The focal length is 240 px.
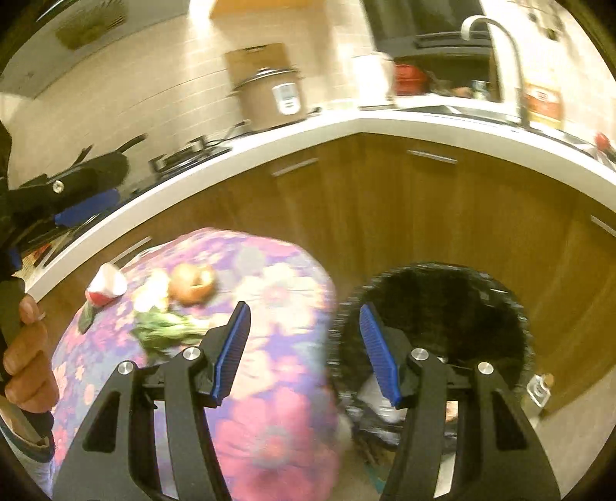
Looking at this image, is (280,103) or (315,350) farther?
(280,103)

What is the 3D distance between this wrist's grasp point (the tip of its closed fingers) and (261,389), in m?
0.106

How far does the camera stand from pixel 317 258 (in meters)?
0.834

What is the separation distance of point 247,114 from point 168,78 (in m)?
0.477

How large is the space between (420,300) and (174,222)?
22.27 inches

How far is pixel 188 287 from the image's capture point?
0.919 ft

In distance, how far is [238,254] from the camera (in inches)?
13.91

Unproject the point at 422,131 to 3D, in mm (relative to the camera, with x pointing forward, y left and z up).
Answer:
(479, -283, 291)

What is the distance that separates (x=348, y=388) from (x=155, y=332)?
22.7cm

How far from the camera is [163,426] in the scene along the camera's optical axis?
152mm

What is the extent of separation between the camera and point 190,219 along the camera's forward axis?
0.546 metres

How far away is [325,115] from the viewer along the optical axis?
881 mm

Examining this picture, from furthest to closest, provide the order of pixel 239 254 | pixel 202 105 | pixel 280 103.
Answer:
1. pixel 202 105
2. pixel 280 103
3. pixel 239 254

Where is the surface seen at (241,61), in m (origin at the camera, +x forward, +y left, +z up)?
(0.837, 0.316, 0.904)

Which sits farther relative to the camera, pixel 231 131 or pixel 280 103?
pixel 231 131

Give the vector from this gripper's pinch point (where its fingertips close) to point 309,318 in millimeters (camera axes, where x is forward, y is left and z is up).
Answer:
(108, -1, -34)

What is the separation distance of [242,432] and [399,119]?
2.242ft

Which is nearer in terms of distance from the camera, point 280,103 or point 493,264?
point 493,264

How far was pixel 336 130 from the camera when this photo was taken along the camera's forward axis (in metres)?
0.637

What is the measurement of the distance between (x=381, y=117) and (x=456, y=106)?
50.3 centimetres

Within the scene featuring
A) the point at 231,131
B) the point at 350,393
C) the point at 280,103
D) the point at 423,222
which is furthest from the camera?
the point at 231,131

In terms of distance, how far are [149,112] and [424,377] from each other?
1214 mm

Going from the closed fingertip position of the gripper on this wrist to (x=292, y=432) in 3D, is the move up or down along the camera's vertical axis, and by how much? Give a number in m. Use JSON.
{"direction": "down", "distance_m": 0.107}

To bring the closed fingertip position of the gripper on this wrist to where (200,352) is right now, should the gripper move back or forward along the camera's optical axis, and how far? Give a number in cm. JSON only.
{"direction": "back", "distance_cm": 5.8}

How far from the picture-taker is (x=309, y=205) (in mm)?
721

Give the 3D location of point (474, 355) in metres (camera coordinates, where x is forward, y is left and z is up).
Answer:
(0.287, -0.272, -0.172)

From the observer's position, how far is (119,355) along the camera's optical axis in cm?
23.6
